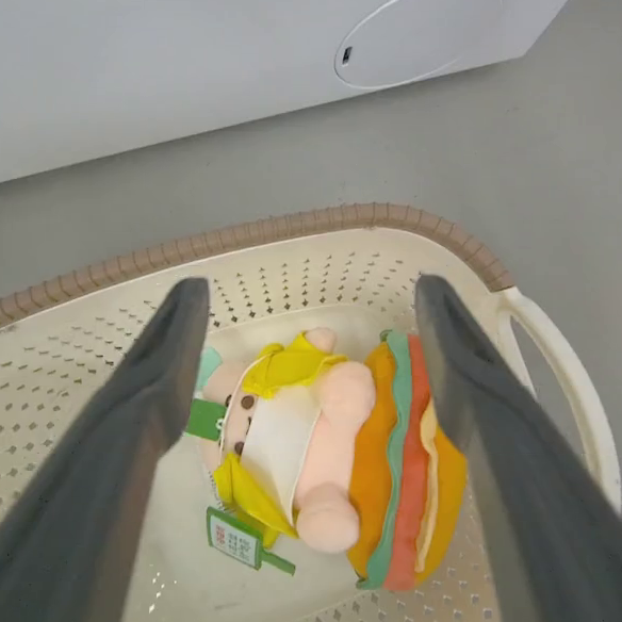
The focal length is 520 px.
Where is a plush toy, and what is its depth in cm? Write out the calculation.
Position in the image: (296, 395)
Endpoints: (277, 535), (293, 340)
Size in the image = √((293 - 277)² + (535 - 340)²) = 196 px
Real size ≈ 11.0 cm
Distance from the camera = focal length × real size / size in the image = 520 × 11.0 / 196 = 29.2 cm
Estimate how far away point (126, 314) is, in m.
0.284
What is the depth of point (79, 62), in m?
0.276
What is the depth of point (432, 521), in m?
0.277
